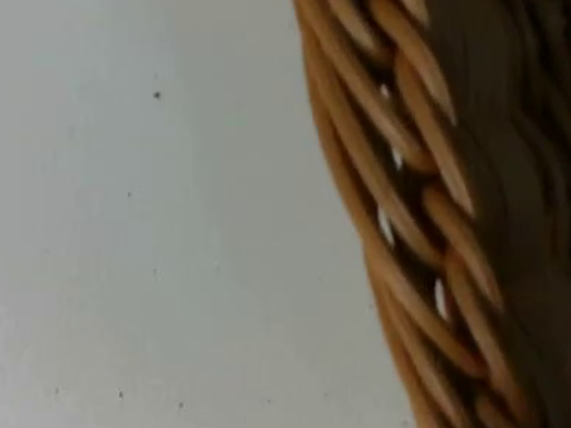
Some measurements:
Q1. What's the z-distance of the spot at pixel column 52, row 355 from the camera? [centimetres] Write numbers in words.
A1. nineteen centimetres

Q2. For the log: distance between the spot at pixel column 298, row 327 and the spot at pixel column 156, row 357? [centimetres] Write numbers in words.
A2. three centimetres

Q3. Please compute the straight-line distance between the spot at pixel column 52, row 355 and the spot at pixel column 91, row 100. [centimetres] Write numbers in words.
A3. five centimetres

